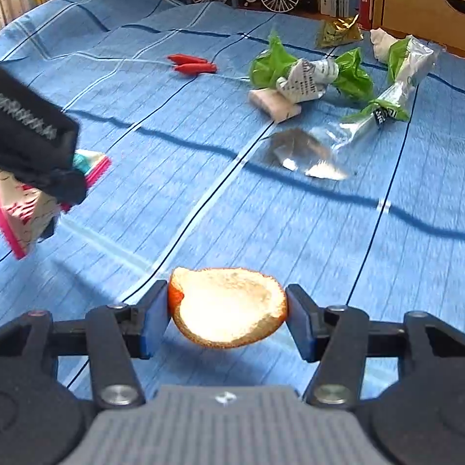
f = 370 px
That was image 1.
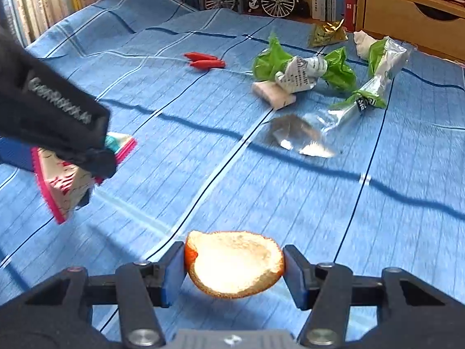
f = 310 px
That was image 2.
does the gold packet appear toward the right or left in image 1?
Right
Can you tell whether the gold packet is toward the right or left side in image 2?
Right
